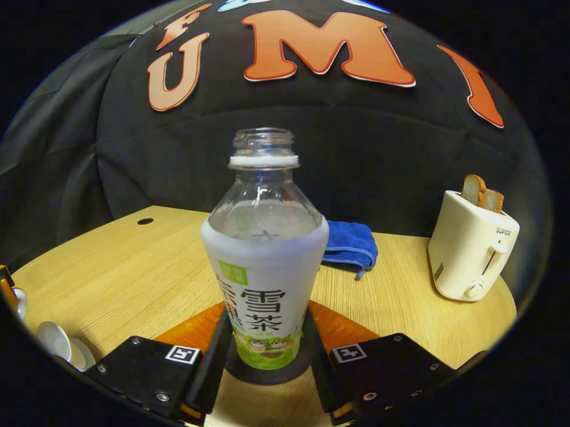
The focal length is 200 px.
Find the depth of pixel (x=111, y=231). The camera is 384 mm from pixel (x=111, y=231).
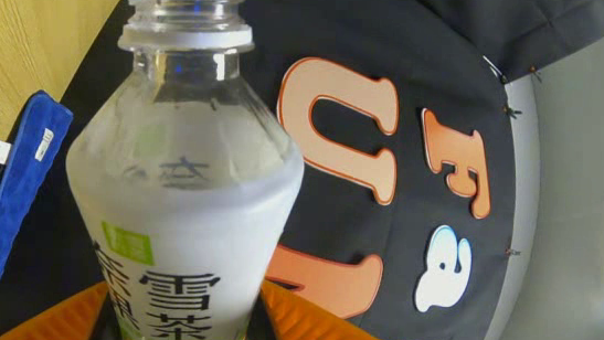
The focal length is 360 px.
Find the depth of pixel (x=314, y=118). The camera is 705 mm from pixel (x=314, y=118).
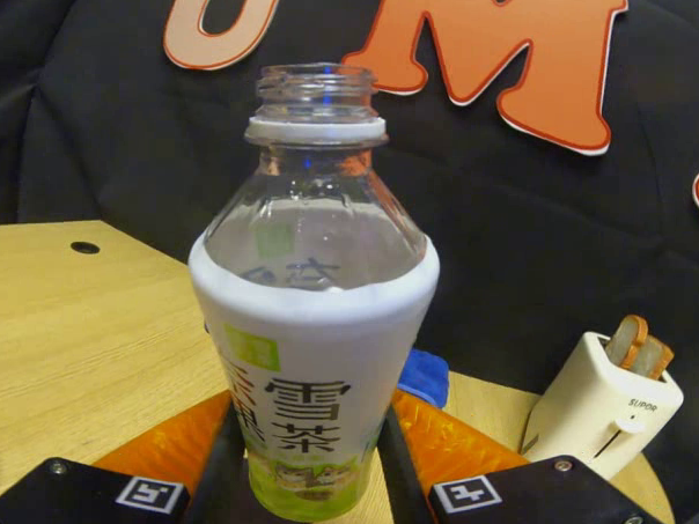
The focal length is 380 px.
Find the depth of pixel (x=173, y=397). The camera is 299 mm from pixel (x=173, y=397).
